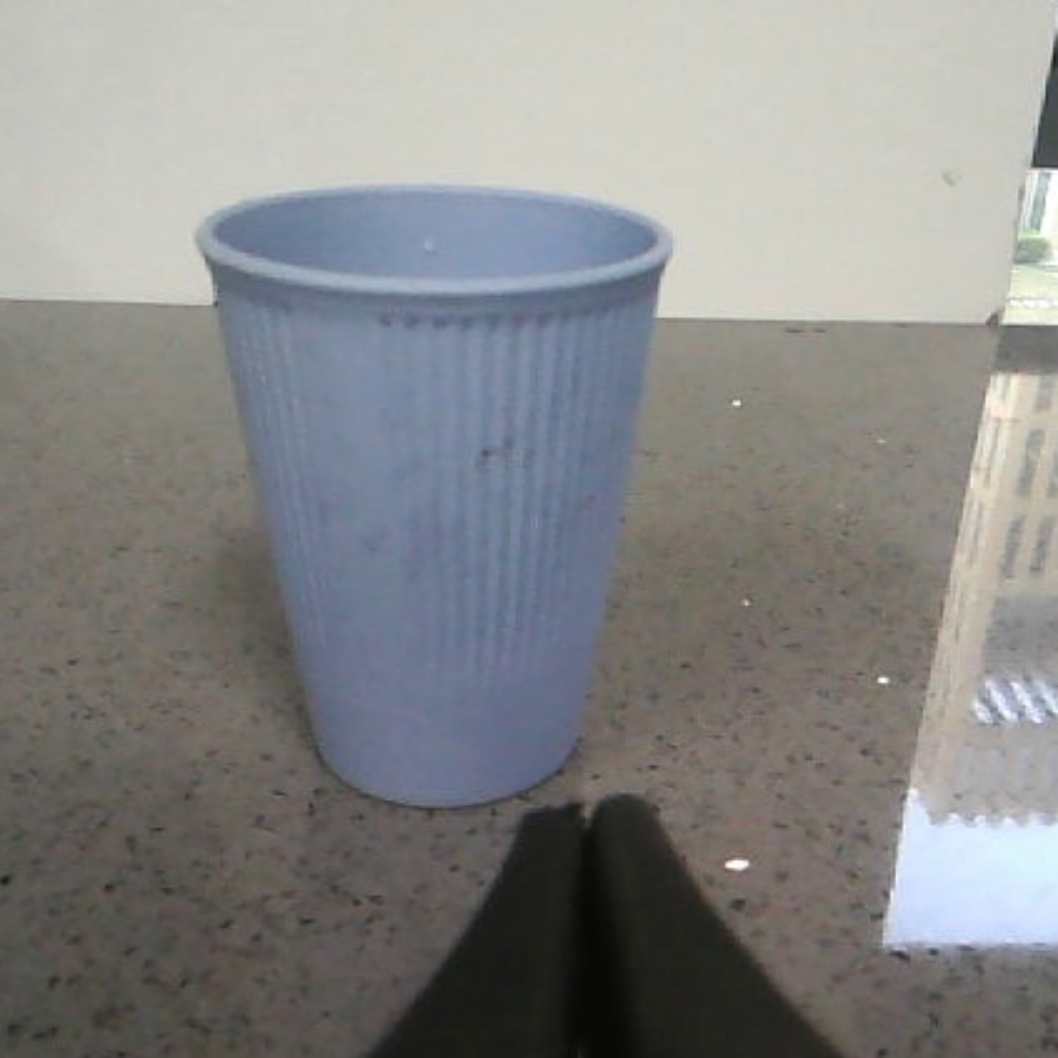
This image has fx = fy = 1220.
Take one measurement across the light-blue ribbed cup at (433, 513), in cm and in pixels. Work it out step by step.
True size ~ 12.5 cm
Opposite edges: (433, 186), (433, 804)
Size in pixels = 804 - 186 = 618 px
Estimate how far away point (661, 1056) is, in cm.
7.3
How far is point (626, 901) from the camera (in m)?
0.093
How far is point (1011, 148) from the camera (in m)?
0.538
